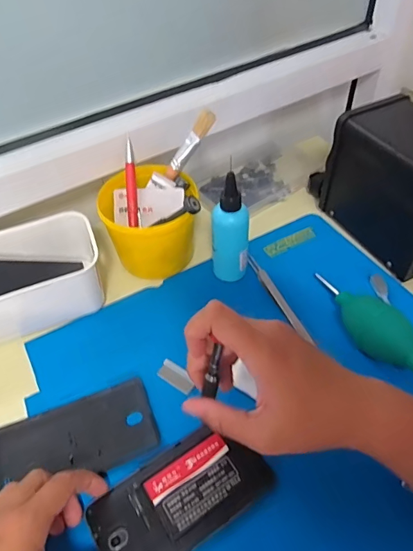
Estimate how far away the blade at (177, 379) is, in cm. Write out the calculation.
Opposite edges: (161, 365), (193, 388)
True span ≈ 3.8 cm
Apparent span = √((193 − 161)² + (388 − 365)²) = 39 px
Focal length ≈ 420 px
Distance = focal length × true span / apparent span = 420 × 3.8 / 39 = 40.9 cm
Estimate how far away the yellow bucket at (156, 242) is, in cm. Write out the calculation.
Opposite edges: (121, 171), (171, 276)
True span ≈ 13.5 cm
Apparent span = √((171 − 121)² + (276 − 171)²) = 116 px
Distance = focal length × true span / apparent span = 420 × 13.5 / 116 = 48.9 cm
